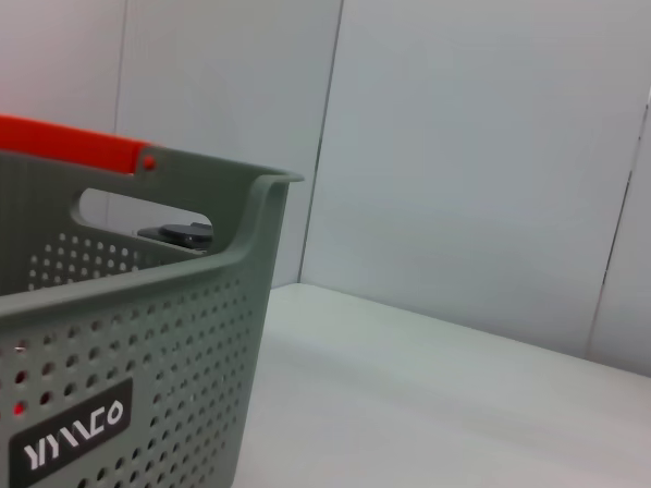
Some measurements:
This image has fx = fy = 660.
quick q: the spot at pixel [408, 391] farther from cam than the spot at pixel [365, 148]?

no

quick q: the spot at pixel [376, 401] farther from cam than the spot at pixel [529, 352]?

no

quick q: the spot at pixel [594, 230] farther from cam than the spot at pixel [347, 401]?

yes

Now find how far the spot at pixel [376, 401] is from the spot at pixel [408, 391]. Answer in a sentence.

I'd say 4.7 cm.

